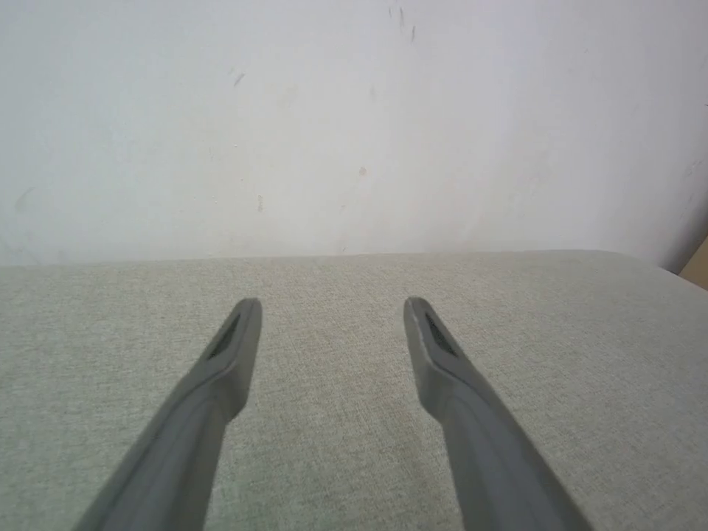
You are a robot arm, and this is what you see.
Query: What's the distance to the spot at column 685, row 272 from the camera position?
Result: Roughly 0.869m from the viewpoint.
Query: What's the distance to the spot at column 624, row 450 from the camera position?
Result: Roughly 0.180m from the viewpoint.
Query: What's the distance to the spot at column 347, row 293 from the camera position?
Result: Roughly 0.272m from the viewpoint.
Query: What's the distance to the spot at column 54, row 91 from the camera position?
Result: Roughly 0.325m from the viewpoint.
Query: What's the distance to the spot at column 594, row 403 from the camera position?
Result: Roughly 0.208m from the viewpoint.
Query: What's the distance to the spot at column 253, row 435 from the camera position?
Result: Roughly 0.147m from the viewpoint.
